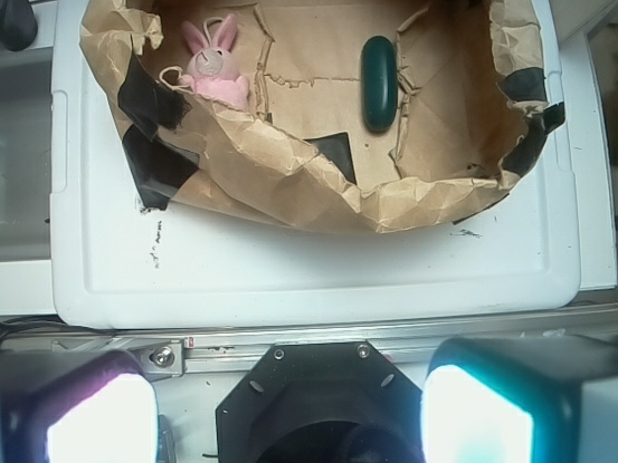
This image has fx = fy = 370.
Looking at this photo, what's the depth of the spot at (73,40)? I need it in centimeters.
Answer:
Looks like 27 centimeters.
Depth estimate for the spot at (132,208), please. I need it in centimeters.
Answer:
Looks like 27 centimeters.
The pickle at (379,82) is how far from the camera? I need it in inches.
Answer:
Close to 11 inches.
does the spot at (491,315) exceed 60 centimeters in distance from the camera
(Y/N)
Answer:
N
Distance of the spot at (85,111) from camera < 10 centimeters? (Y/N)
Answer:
N
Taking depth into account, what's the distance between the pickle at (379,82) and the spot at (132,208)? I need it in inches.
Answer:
8 inches or so.
